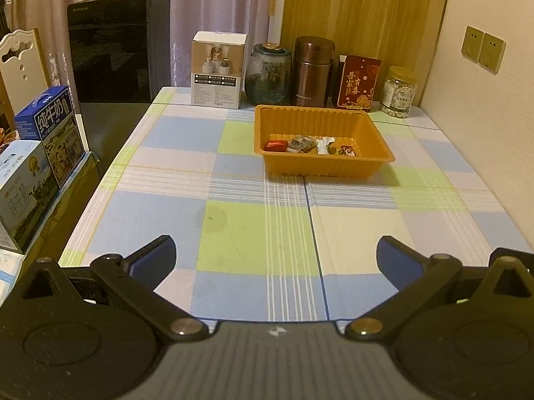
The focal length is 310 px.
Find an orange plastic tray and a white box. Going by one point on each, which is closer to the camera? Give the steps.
Orange plastic tray: pixel (379, 146), depth ≈ 62.4 cm
White box: pixel (217, 75), depth ≈ 76.6 cm
Comparison: 62.4 < 76.6
Closer: orange plastic tray
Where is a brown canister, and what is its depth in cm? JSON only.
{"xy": [313, 71], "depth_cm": 80.8}
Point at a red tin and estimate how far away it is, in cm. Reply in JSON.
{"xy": [357, 81], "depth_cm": 83.3}
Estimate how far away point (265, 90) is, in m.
0.820
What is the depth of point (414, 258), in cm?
10.1
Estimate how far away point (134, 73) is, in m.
0.936
